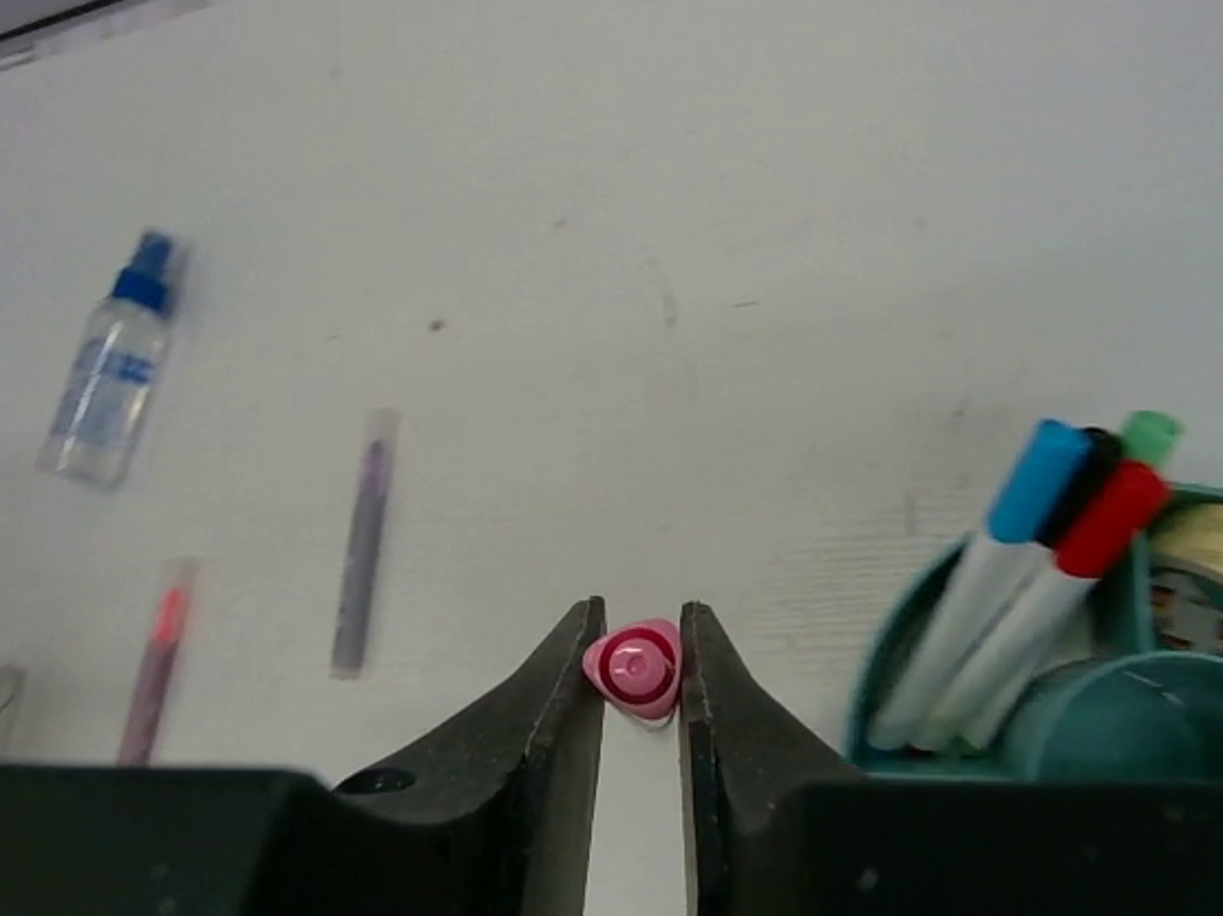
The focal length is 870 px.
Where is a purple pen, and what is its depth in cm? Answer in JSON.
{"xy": [367, 515], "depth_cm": 38.3}
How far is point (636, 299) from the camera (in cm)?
37.2
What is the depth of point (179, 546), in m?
0.414
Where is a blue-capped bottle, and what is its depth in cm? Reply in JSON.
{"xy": [89, 449], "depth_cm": 41.4}
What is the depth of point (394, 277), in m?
0.408
